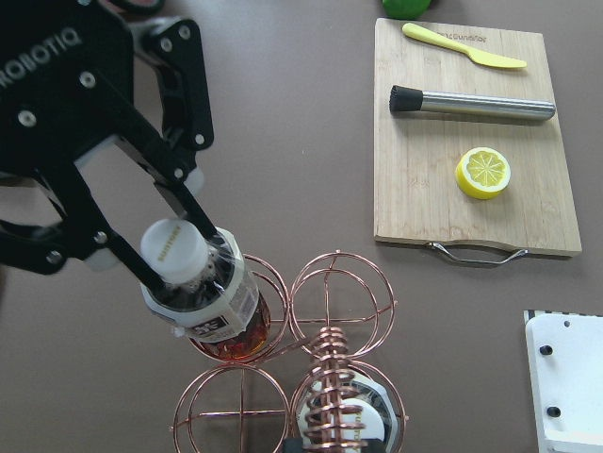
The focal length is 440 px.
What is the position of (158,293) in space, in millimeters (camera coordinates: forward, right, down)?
(238, -78, 35)

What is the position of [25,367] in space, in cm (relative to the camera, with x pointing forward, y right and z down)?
(43.8, -27.7, 13.9)

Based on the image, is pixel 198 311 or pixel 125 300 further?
pixel 125 300

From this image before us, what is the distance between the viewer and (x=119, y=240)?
0.667 feet

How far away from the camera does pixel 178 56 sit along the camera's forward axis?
200 millimetres

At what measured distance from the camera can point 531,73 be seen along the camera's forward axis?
60.3 cm

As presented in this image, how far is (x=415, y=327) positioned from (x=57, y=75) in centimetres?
40.8

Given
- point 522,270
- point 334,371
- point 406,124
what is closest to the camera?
point 334,371

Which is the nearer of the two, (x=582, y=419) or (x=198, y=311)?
(x=198, y=311)

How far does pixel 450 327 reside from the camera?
18.69 inches

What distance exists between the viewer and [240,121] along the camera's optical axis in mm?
557

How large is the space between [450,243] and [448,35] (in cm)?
31.5

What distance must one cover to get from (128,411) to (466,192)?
1.424 ft

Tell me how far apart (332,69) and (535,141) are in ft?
0.919

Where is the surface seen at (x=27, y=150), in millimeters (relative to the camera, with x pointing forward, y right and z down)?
(170, -107, -31)

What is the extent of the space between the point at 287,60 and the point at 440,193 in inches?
10.74

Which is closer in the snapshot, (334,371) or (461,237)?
(334,371)

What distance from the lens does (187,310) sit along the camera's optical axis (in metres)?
0.254

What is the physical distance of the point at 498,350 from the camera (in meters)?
0.468

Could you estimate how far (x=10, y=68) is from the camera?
0.159 metres

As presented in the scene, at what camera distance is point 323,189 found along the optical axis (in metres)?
0.527

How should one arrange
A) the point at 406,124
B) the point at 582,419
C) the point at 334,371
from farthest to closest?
the point at 406,124 → the point at 582,419 → the point at 334,371

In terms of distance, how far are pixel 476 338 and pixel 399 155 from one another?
0.746 ft
